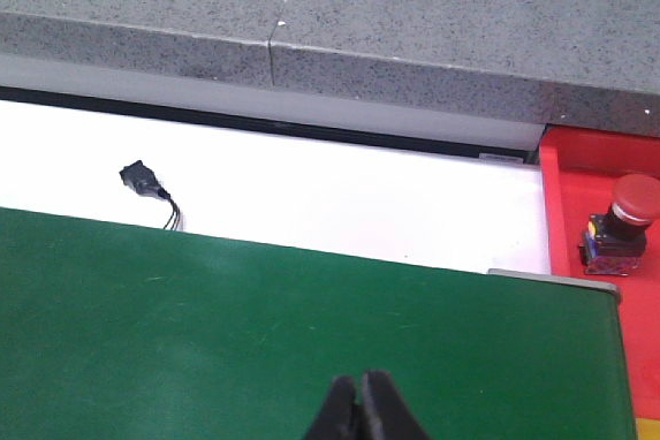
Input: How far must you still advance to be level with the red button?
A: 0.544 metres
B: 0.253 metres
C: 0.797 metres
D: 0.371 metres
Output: B
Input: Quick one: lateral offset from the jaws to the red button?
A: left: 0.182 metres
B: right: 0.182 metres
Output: B
